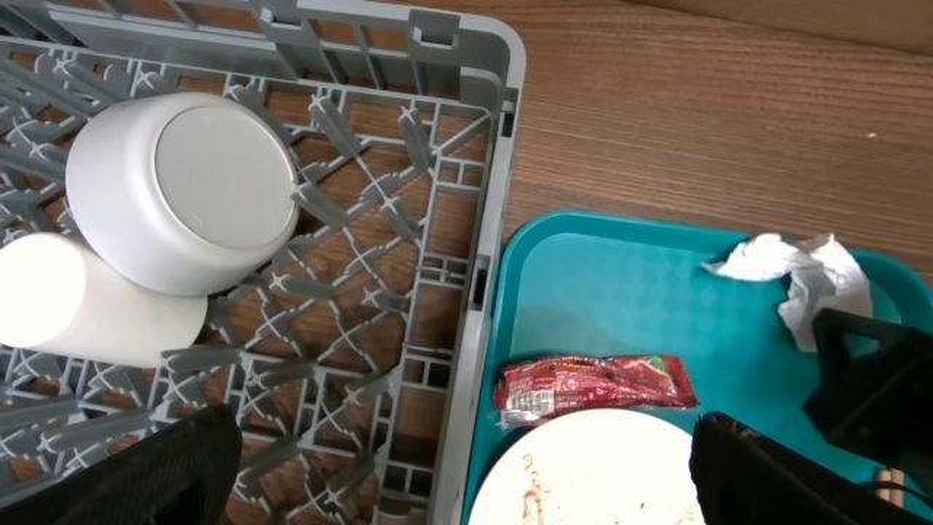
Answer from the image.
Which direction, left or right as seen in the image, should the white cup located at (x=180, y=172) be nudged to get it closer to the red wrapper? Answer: right
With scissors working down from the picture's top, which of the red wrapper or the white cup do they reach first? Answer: the white cup
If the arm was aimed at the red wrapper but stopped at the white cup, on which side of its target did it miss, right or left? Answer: left
